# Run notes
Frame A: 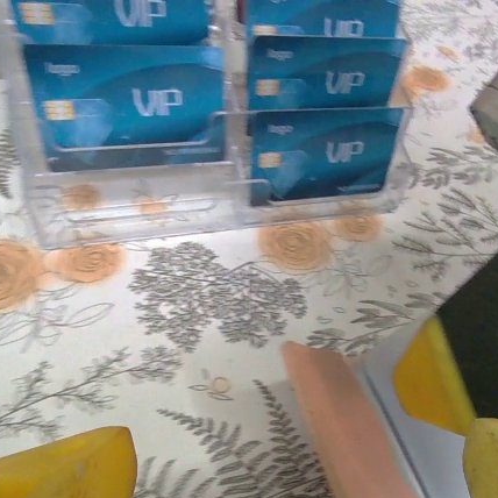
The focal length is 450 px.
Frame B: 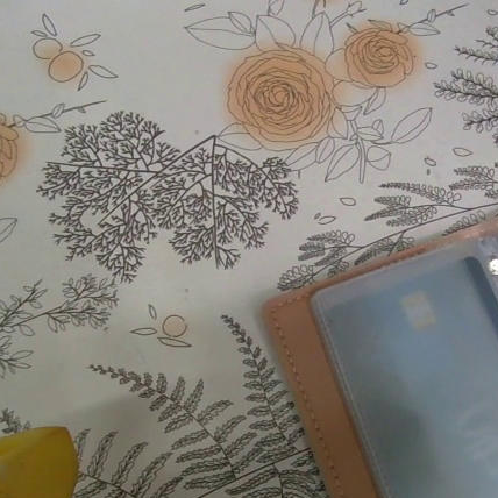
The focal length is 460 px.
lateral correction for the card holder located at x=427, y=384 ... right
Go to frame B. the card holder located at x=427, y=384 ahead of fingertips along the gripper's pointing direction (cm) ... 4.2
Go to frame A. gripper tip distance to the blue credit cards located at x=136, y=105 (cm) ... 18.0
